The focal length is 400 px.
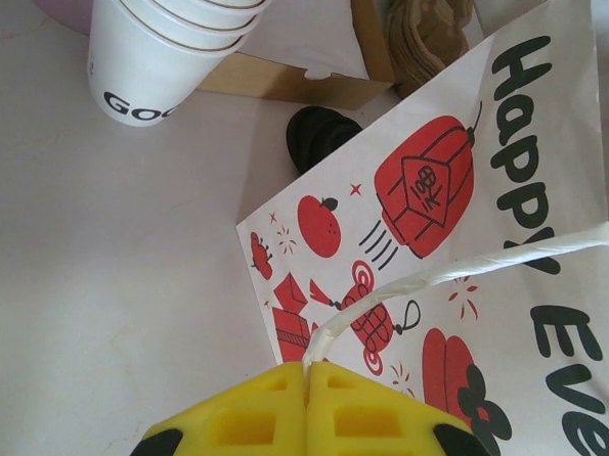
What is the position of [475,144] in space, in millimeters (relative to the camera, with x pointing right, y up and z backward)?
(62, 30, -145)

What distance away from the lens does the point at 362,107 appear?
0.469 metres

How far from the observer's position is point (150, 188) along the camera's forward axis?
0.292 metres

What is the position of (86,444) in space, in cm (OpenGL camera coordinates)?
(-12.5, -12.4, -22.5)

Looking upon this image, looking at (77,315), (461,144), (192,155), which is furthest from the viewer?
(192,155)

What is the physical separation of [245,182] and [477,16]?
72.9 cm

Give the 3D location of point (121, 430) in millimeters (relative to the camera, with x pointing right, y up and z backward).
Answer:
(-110, -122, -237)

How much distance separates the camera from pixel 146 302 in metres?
0.267

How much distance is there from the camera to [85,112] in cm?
27.9

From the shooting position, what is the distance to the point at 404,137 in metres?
0.167

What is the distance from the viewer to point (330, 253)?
206 mm

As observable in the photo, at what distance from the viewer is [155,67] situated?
22.6 centimetres

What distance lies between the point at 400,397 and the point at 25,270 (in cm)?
24.1

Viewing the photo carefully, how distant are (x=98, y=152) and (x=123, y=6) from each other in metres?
0.112

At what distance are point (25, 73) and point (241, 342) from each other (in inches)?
9.24

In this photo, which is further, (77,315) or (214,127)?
(214,127)

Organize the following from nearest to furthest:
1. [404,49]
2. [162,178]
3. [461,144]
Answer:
[461,144] → [162,178] → [404,49]

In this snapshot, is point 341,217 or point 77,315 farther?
point 77,315

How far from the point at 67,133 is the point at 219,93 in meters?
0.131

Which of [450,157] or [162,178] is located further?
[162,178]

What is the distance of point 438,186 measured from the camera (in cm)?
15.7

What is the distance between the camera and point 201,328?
284mm

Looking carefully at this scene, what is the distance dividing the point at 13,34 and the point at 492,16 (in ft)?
2.693
